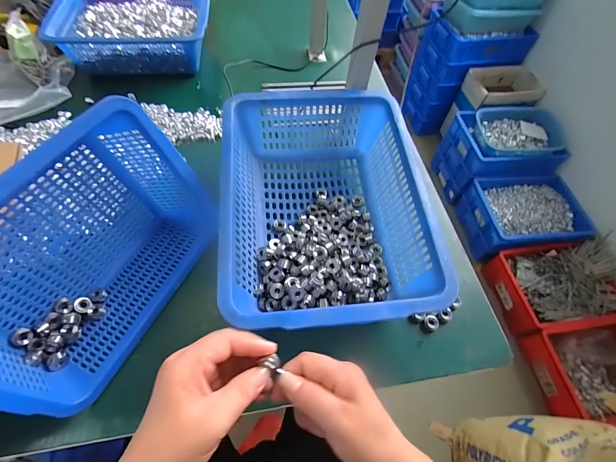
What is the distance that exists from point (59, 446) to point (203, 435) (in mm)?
276

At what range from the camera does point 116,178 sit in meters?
0.437

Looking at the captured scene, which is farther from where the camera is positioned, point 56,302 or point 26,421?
point 56,302

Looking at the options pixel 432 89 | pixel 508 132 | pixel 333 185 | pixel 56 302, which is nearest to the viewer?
pixel 56 302

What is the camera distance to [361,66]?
19.19 inches

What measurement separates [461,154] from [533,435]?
116.1 centimetres

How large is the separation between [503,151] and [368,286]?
1345mm

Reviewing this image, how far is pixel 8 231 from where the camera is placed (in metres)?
0.348

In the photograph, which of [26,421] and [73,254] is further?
[73,254]

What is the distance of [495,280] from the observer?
1.351 metres

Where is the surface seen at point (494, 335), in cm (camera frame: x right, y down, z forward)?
(26.0, 14.6, 42.9)

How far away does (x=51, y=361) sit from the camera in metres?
0.369

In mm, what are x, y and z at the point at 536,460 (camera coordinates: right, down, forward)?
(553, 555, 742)

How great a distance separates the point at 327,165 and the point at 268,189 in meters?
0.119

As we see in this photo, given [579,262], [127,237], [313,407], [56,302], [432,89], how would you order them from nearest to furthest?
[313,407] → [56,302] → [127,237] → [579,262] → [432,89]

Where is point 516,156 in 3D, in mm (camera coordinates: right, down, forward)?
(939, -334, 1386)

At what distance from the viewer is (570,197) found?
149.2cm

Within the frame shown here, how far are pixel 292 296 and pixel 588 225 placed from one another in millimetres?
1695

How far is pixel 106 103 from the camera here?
327 mm

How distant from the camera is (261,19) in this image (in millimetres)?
956

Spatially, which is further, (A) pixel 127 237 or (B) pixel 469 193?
(B) pixel 469 193

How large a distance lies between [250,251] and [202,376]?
0.706ft

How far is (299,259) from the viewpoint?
432 millimetres
